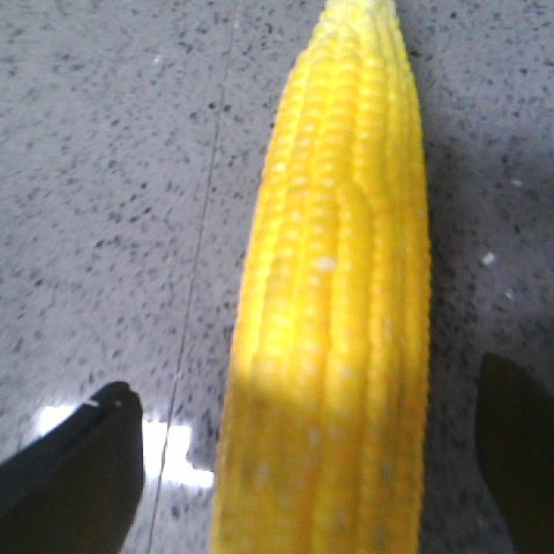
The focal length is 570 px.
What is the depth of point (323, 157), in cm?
13.5
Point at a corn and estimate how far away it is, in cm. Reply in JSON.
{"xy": [320, 468], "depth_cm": 11.8}
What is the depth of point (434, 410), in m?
0.17
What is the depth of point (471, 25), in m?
0.18
